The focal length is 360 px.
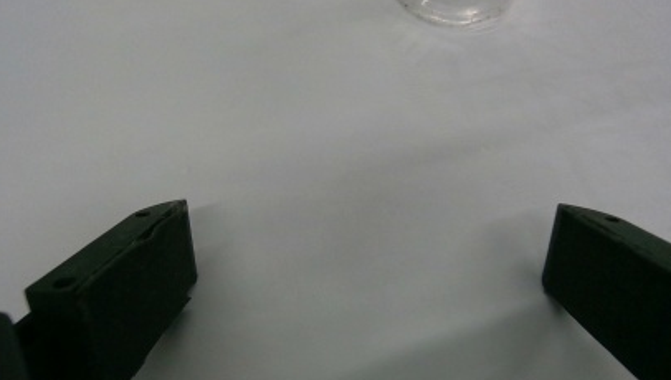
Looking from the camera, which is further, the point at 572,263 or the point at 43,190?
the point at 43,190

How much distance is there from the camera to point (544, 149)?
0.12 m

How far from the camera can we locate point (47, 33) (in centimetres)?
14.6

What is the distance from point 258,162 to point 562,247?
0.09 meters

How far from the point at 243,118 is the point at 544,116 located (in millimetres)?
105

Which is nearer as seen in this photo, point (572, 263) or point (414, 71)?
point (572, 263)

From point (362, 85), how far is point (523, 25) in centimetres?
7.3

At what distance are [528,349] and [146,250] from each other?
94 millimetres

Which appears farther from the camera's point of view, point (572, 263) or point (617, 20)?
point (617, 20)

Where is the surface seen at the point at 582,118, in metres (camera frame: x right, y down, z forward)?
(0.086, -0.025, 0.125)

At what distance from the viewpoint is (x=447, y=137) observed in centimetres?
12.1

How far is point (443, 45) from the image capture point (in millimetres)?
141

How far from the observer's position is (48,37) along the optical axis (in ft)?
0.47

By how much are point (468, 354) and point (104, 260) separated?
8.5cm

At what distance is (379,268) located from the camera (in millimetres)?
101

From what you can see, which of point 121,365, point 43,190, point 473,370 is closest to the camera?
point 121,365

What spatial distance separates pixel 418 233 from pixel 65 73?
144mm

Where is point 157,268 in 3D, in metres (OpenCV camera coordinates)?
(-0.036, 0.016, 0.072)

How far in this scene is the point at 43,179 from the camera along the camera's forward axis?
0.377 ft

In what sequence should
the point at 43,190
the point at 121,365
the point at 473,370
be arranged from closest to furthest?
the point at 121,365, the point at 473,370, the point at 43,190

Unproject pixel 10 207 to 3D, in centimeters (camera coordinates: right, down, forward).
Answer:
(-10.2, 0.5, 11.1)

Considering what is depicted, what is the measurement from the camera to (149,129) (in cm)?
12.4

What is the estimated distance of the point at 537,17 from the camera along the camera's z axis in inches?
5.81
